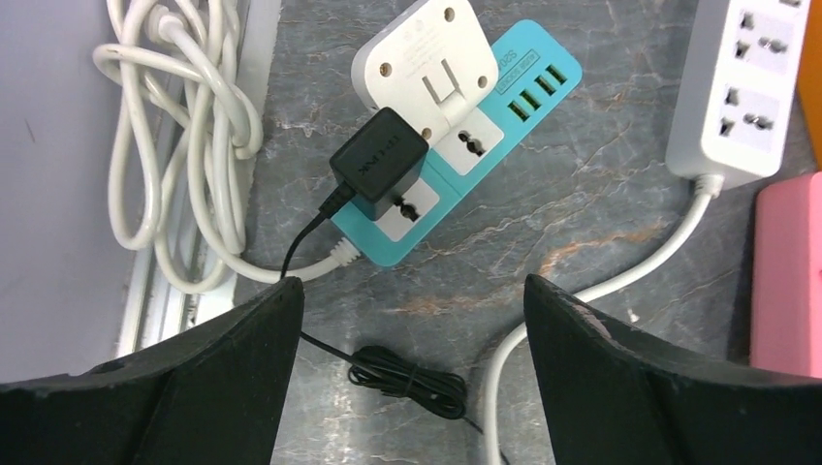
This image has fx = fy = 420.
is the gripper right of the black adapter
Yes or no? Yes.
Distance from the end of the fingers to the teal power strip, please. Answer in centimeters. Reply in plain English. The teal power strip sits 15.0 cm from the gripper's fingertips.
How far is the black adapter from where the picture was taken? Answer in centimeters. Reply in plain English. The z-distance from the camera to the black adapter is 16.7 cm.
